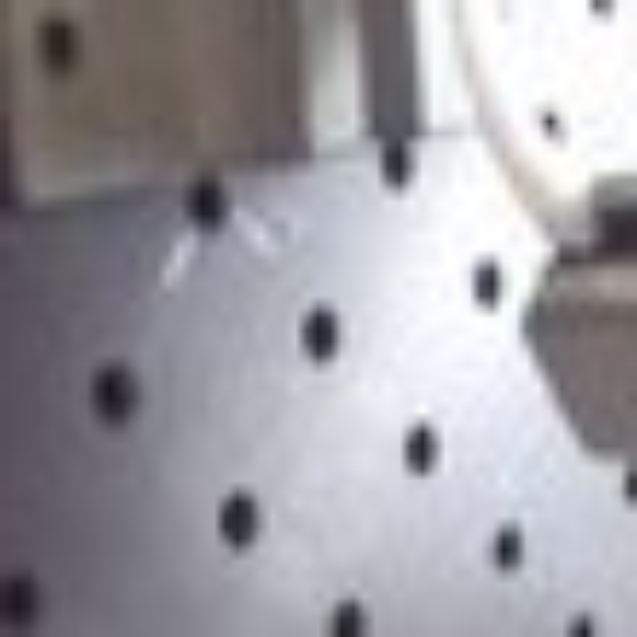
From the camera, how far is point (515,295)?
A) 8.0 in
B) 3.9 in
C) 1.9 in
A) 8.0 in
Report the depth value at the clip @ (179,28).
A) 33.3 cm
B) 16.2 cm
B) 16.2 cm
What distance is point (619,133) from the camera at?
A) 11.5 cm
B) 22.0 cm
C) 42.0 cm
B) 22.0 cm
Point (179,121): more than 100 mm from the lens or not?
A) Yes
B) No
A) Yes
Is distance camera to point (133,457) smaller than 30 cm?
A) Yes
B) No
A) Yes
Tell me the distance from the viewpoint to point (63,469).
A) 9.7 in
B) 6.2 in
B) 6.2 in
